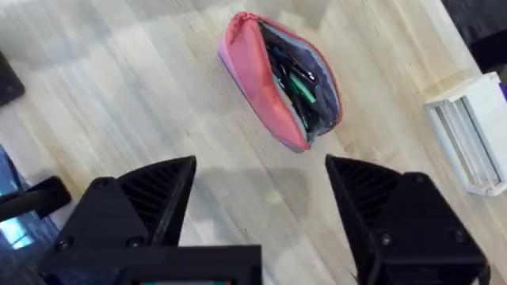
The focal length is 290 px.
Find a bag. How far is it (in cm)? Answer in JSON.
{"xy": [261, 71], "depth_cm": 40.9}
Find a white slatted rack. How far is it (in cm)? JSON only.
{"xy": [467, 142], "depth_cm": 51.1}
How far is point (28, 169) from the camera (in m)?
0.434
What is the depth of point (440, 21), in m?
0.540
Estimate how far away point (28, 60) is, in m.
0.438
